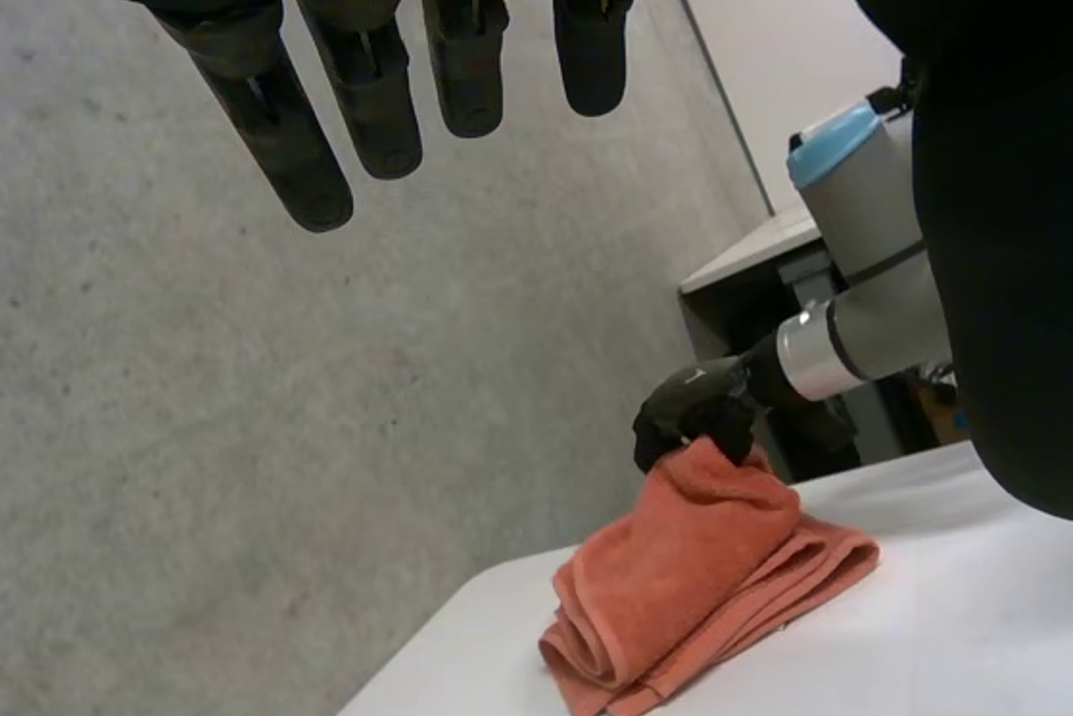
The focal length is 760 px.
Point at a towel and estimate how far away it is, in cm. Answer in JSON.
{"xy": [703, 576], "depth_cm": 51.8}
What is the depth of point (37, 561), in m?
0.549
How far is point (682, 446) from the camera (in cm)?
58.6
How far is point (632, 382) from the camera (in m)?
1.425
